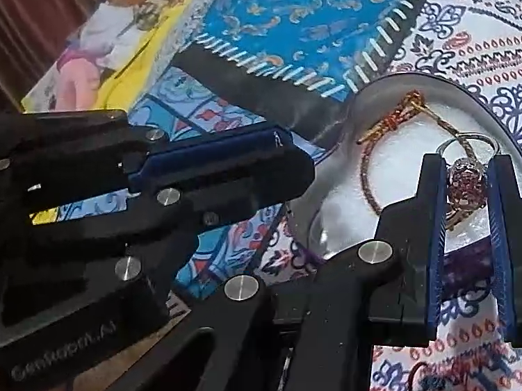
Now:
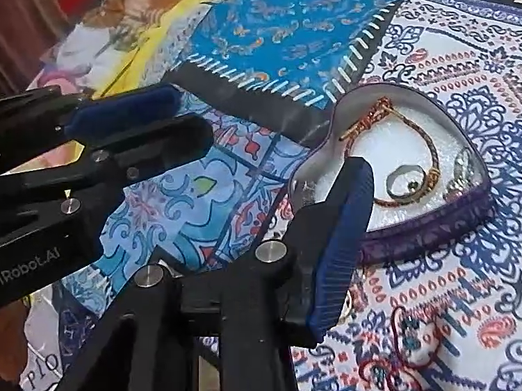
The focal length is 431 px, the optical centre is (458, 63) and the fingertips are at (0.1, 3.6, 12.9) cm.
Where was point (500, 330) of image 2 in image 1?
out of view
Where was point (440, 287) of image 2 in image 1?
[474, 339]
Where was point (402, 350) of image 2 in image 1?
out of view
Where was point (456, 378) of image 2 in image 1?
out of view
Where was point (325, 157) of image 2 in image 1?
[340, 162]
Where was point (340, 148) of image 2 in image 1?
[357, 152]
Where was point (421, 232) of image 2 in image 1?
[454, 266]
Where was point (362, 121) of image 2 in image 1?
[387, 120]
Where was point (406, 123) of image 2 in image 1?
[440, 125]
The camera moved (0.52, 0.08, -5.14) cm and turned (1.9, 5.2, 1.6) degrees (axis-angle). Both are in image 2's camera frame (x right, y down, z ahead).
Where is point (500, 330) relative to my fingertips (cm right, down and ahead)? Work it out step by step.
Match in image 1: out of view, so can't triangulate
Depth by eye ~ 16.5 cm
Right of the camera ~ 1.9 cm
Down from the camera ~ 11.9 cm
Offset = (right, down, depth) - fingertips = (1.9, 11.9, 16.5) - (0.1, 3.6, 12.9) = (1.8, 8.3, 3.6) cm
Would the fingertips close on that exact spot? no
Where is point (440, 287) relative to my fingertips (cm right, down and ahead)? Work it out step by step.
Match in image 1: (474, 339)
Lens distortion: too large to triangulate
Depth by eye ~ 18.6 cm
Right of the camera ~ -0.9 cm
Down from the camera ~ 10.8 cm
Offset = (right, down, depth) - fingertips = (-0.9, 10.8, 18.6) - (0.1, 3.6, 12.9) = (-1.0, 7.2, 5.7) cm
Would the fingertips close on that exact spot? no
